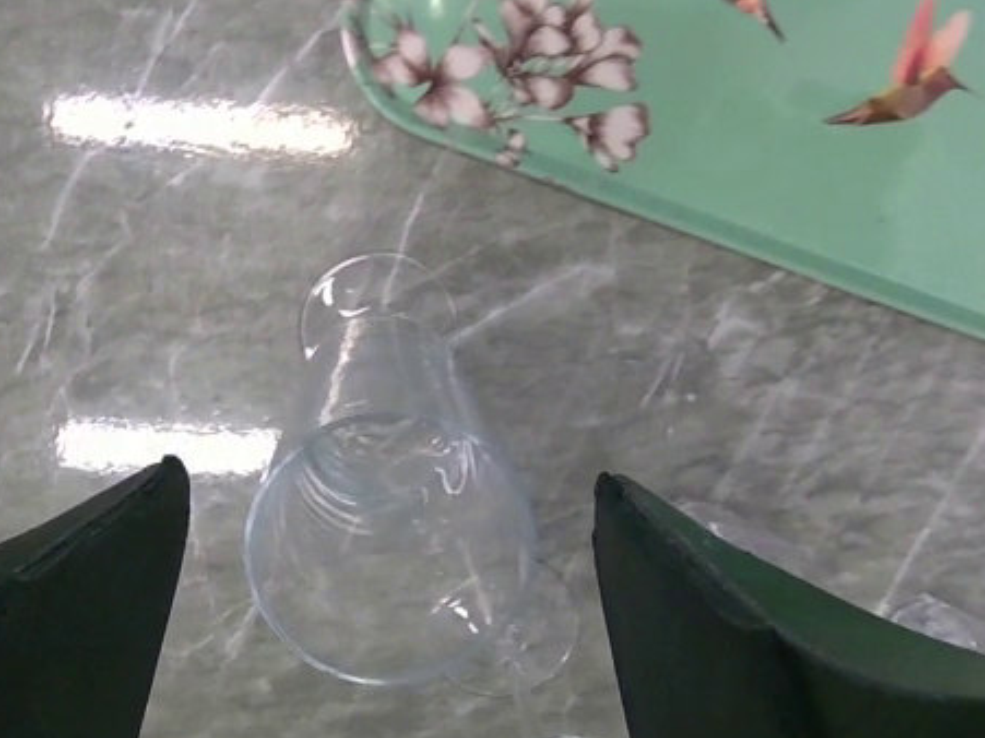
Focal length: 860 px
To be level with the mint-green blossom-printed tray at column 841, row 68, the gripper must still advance 25 cm.
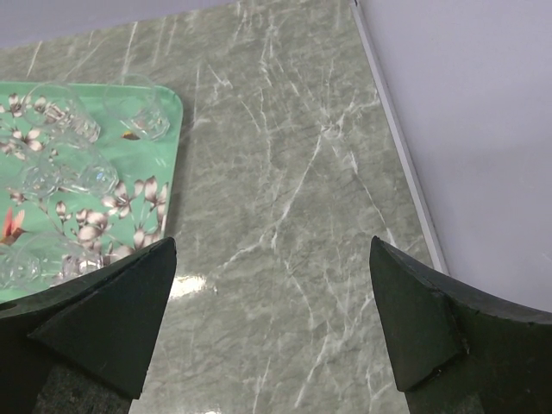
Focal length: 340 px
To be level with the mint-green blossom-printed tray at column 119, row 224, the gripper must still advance 17 cm.
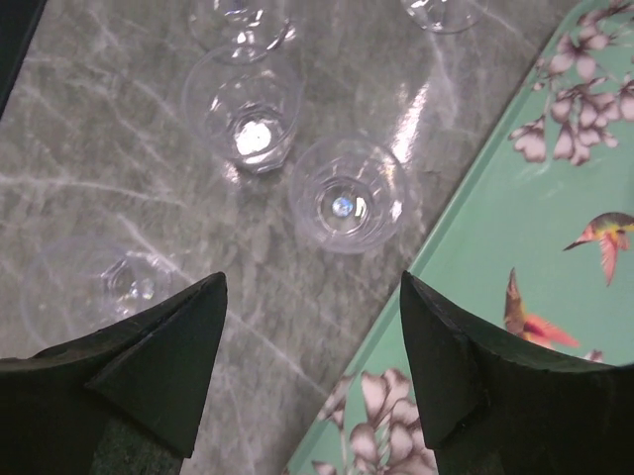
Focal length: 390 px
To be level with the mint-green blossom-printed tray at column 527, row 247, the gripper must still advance 9 cm.
